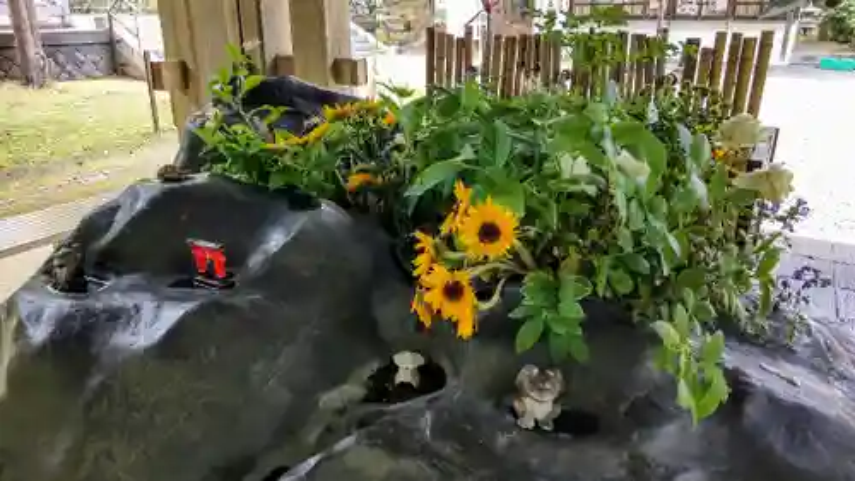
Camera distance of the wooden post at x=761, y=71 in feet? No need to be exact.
10 feet
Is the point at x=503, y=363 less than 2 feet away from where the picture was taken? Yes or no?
No
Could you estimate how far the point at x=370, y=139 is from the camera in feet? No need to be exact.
5 feet
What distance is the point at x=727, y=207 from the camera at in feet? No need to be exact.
5 feet
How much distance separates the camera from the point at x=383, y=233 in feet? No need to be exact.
5 feet
